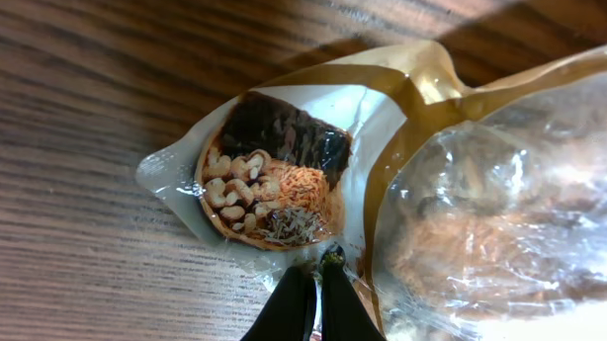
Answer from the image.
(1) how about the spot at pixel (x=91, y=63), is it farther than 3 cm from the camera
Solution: Yes
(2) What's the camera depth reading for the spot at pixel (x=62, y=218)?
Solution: 7.7 cm from the camera.
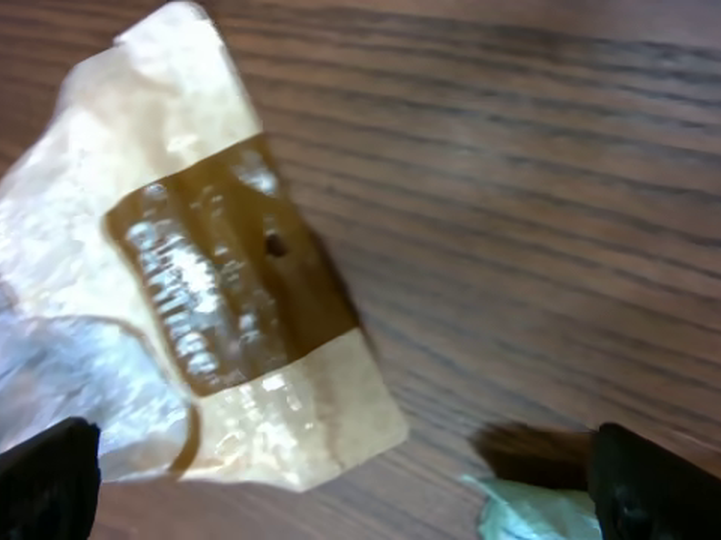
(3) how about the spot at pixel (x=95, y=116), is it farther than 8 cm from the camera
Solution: Yes
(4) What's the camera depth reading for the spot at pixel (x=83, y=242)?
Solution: 16.1 cm from the camera.
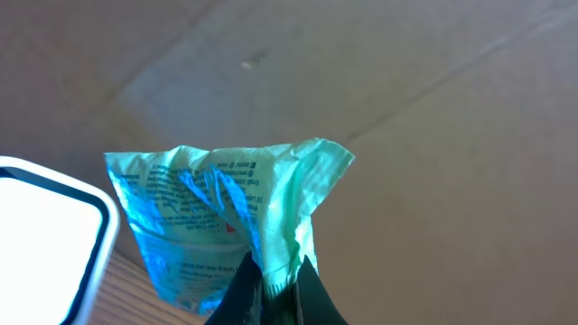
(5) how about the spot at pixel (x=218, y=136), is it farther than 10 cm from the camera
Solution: Yes
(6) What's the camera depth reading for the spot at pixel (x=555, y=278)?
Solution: 32.4 cm from the camera.
